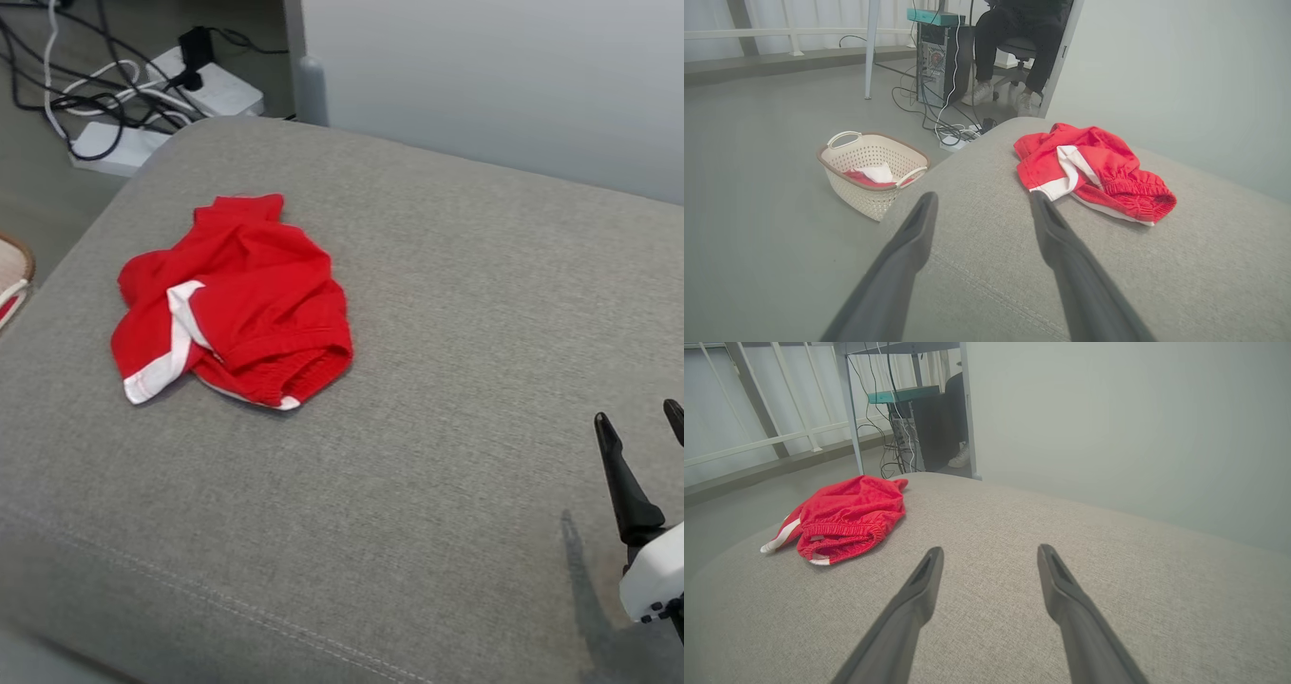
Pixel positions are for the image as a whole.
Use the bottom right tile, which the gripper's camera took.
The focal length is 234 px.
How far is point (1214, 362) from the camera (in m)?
0.407
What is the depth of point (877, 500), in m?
0.365
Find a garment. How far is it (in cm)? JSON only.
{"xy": [845, 518], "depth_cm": 31.8}
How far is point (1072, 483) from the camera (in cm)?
67.7
